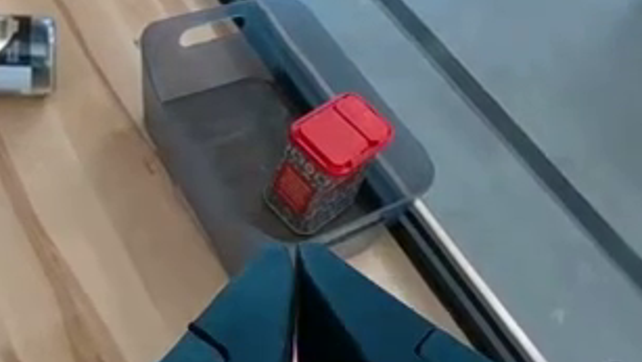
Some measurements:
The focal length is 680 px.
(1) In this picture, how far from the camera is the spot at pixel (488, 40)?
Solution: 2.132 meters.
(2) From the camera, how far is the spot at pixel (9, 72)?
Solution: 0.459 meters.
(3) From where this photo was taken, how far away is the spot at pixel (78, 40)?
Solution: 0.546 meters.
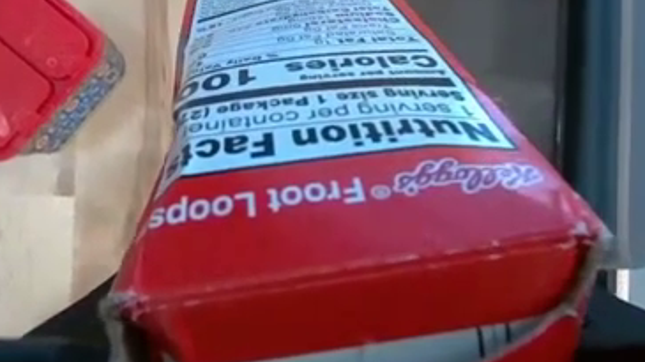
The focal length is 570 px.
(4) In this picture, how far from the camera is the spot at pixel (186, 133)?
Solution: 0.061 meters.
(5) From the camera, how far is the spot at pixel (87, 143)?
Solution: 0.288 meters.
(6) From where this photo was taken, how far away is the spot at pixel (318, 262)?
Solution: 0.044 meters.
